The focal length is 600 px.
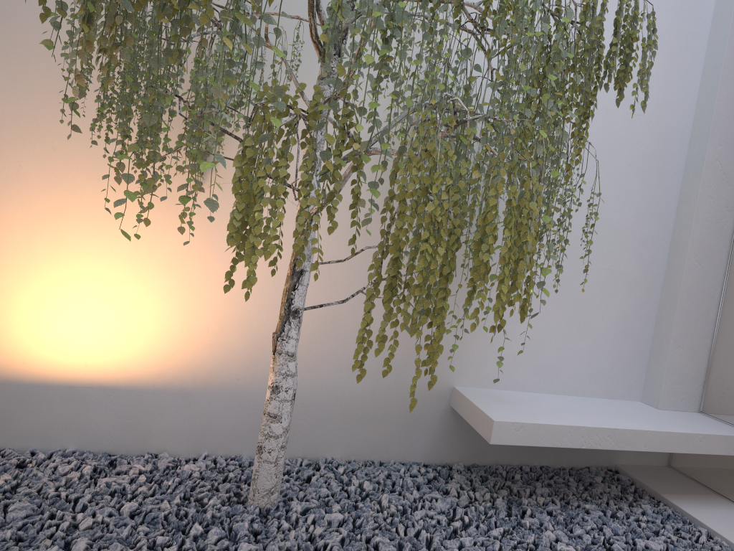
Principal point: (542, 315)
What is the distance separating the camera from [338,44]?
2.22 meters

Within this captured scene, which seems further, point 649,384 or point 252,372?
point 649,384

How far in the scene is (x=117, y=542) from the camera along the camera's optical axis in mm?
1901

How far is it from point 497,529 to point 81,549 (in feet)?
4.47

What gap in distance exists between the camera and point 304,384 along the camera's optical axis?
2.88 metres

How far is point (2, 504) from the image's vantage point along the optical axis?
2.01 meters

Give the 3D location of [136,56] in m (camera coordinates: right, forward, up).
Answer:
(-1.16, 1.73, 0.75)

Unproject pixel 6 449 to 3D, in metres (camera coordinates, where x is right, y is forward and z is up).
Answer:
(-2.15, 2.46, -0.54)

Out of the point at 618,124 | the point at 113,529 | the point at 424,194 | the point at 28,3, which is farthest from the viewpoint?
the point at 618,124

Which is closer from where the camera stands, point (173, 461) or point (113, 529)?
point (113, 529)

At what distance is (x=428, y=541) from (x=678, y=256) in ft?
6.82

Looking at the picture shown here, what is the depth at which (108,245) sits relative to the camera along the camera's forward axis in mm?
2523

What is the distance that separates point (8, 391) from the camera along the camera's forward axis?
2.45 meters

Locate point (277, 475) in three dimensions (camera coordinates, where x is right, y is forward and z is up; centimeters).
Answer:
(-99, 232, -61)

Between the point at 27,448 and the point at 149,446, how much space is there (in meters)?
0.43

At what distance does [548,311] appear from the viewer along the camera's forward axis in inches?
131

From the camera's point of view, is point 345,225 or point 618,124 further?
point 618,124

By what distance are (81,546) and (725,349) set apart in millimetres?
2960

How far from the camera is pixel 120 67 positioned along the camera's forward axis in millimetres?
1954

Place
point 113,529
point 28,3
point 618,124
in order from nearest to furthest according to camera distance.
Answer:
point 113,529
point 28,3
point 618,124

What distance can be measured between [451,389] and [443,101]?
186 cm

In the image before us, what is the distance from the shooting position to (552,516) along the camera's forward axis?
2.70 m

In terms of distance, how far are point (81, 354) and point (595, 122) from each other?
2.64 m
